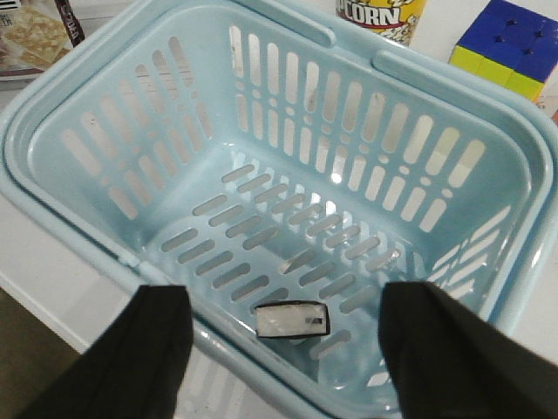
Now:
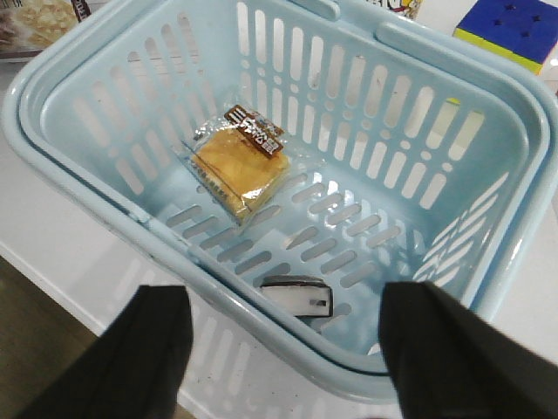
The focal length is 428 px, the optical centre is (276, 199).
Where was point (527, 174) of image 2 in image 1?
[529, 214]
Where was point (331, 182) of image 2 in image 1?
[329, 203]
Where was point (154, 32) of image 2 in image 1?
[145, 59]
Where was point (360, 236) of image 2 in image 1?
[359, 259]
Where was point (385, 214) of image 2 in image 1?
[385, 236]
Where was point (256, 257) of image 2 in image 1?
[253, 281]
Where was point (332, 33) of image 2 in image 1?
[327, 59]
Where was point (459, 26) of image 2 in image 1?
[459, 43]
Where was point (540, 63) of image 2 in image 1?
[542, 81]
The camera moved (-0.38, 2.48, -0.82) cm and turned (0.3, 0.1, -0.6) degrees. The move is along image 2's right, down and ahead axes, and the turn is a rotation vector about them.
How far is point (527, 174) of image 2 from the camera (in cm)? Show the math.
Match in image 1: (529, 214)
Lens distortion: small
Corrected for the turn = (529, 214) rotated by (-0.3, -0.1, 0.6) degrees = (528, 219)
Disparity in y = 219 − 174 = 45 px
Pixels from centre = 219 − 199 = 20 px
Depth = (focal length × move down − pixels from centre × move ahead) / disparity = (428 × 2.48 − 20 × (-0.82)) / 45 = (1061.44 − (-16.4)) / 45 = 1077.84 / 45 = 24.0 cm
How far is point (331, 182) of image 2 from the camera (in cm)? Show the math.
Match in image 1: (329, 203)
Lens distortion: small
Corrected for the turn = (329, 203) rotated by (-0.3, -0.1, 0.6) degrees = (328, 206)
Disparity in y = 206 − 182 = 24 px
Pixels from centre = 206 − 199 = 7 px
Depth = (focal length × move down − pixels from centre × move ahead) / disparity = (428 × 2.48 − 7 × (-0.82)) / 24 = (1061.44 − (-5.74)) / 24 = 1067.18 / 24 = 44.5 cm
